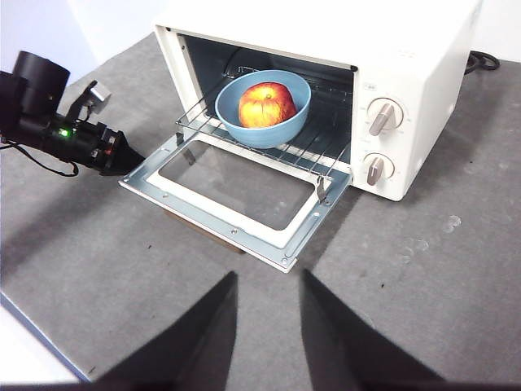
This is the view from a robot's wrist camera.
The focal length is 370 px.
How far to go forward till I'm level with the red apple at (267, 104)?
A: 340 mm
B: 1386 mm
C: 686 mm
A
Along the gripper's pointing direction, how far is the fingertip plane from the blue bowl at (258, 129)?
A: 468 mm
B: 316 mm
B
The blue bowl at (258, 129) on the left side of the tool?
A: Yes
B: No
A
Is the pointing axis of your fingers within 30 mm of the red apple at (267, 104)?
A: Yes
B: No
A
